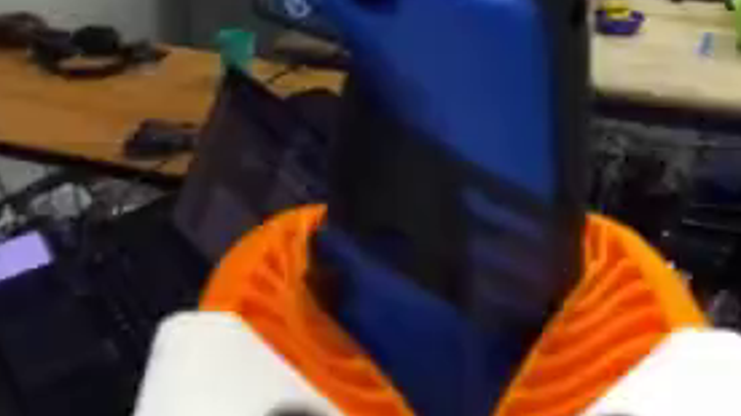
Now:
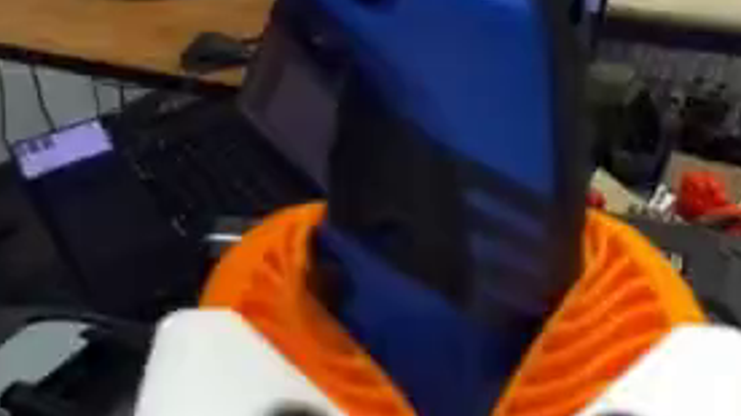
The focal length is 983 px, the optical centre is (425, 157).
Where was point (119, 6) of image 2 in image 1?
[66, 86]
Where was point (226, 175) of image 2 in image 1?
[159, 291]
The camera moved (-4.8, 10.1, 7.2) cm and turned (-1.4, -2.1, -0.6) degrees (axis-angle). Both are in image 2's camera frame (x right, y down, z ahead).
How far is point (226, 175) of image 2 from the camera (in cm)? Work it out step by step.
Match in image 1: (159, 291)
Lens distortion: small
Corrected for the turn = (159, 291) rotated by (1.4, 2.1, 0.6) degrees = (197, 263)
Disparity in y = 263 - 175 = 88 px
Pixels from centre = 263 - 157 = 106 px
Depth = (focal length · move down - pixels from centre · move ahead) / disparity = (983 · 10.1 - 106 · 7.2) / 88 = (9928.3 - 763.2) / 88 = 9165.1 / 88 = 104.1 cm
